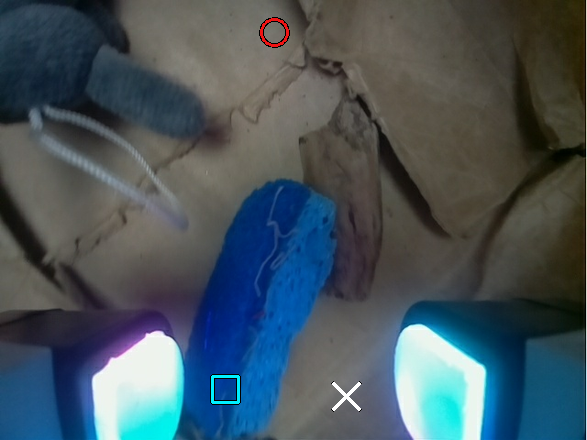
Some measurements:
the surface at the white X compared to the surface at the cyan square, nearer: the surface at the cyan square
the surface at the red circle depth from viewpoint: 90 mm
